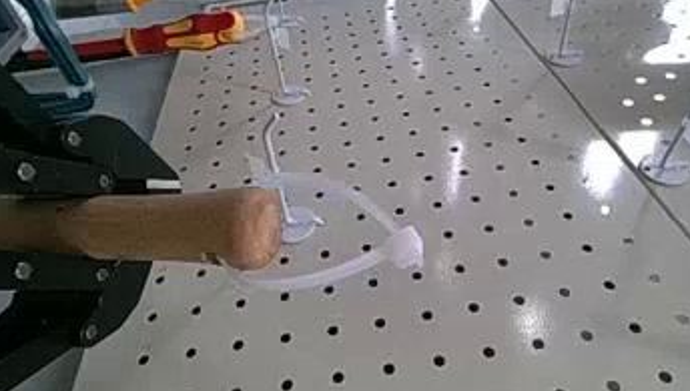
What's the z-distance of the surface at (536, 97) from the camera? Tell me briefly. In this image, the depth of the surface at (536, 97) is roughly 402 millimetres.
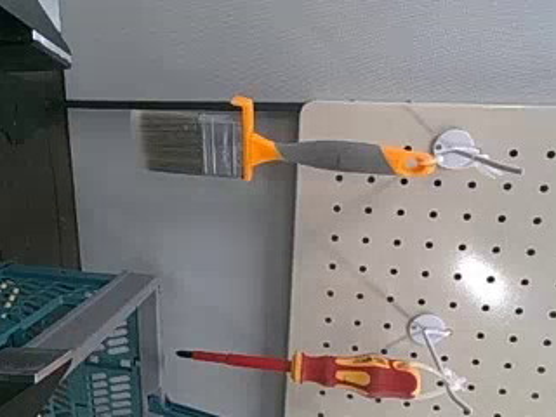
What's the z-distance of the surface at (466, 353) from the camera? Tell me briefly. In this image, the depth of the surface at (466, 353) is roughly 377 millimetres.
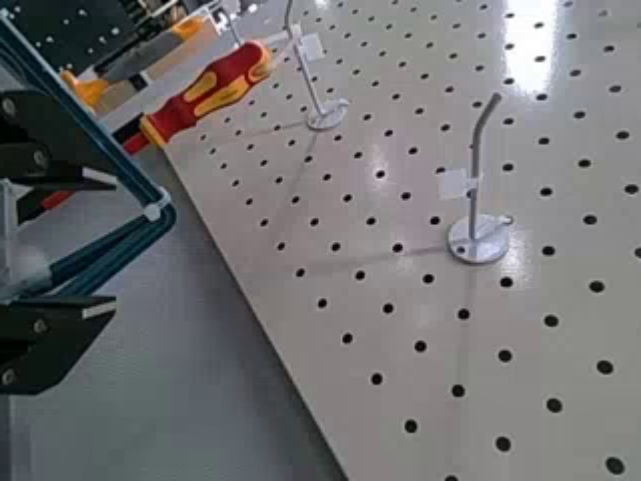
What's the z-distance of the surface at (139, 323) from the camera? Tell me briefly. In this image, the depth of the surface at (139, 323) is roughly 346 millimetres.
